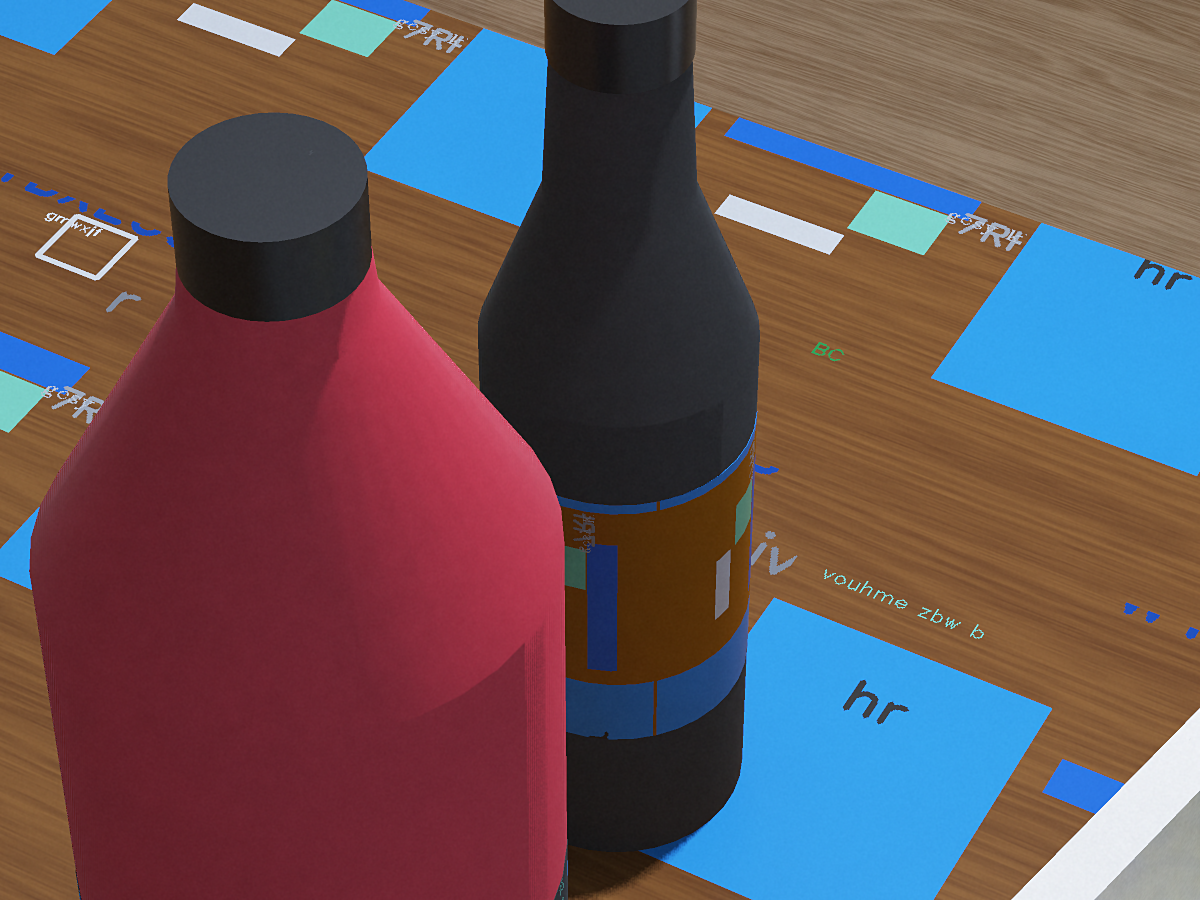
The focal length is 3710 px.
the bottle @ (x=635, y=421) camera depth: 76.5 cm.
the spot at (x=474, y=604) camera depth: 58.7 cm.
the spot at (x=898, y=11) camera depth: 232.9 cm.
